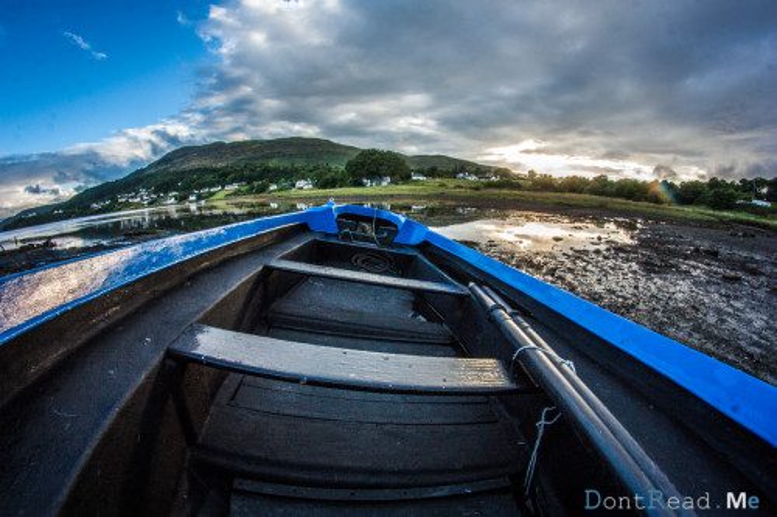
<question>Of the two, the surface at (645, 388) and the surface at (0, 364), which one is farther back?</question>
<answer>The surface at (645, 388).</answer>
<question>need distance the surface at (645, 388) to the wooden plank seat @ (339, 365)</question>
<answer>~105.6 cm.</answer>
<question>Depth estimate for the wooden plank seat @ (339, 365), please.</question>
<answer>~107.9 cm.</answer>
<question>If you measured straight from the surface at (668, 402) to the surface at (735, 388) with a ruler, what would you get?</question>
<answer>~17.8 cm.</answer>
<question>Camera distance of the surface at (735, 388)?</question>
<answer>~106.0 cm.</answer>
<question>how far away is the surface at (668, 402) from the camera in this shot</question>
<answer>~114.9 cm.</answer>
